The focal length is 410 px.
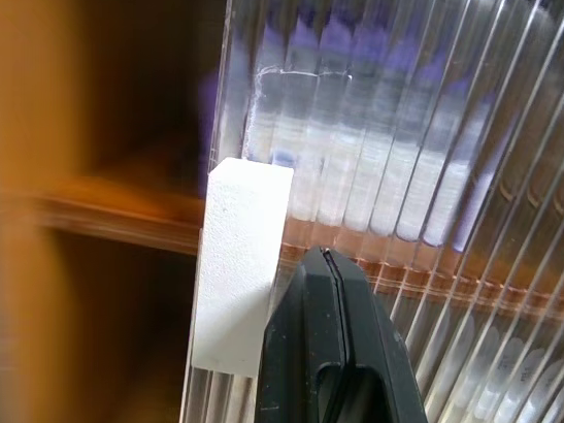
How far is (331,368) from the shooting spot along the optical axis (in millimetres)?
66

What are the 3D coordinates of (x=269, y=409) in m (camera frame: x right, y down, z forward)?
(-0.002, 0.031, 0.063)

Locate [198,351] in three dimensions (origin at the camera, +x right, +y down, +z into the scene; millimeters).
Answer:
(-22, 37, 106)

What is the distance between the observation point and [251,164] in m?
0.104

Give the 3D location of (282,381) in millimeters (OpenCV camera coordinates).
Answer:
(0, 28, 66)

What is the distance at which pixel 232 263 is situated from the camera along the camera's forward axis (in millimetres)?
100

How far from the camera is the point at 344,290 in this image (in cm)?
8.3

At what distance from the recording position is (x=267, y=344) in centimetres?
7.3

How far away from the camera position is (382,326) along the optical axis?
7.6 centimetres

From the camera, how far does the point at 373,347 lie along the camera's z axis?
7.0 cm

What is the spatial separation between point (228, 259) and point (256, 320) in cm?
1.7

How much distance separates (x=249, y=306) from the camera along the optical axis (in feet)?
0.334

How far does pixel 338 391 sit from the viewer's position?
0.222 feet
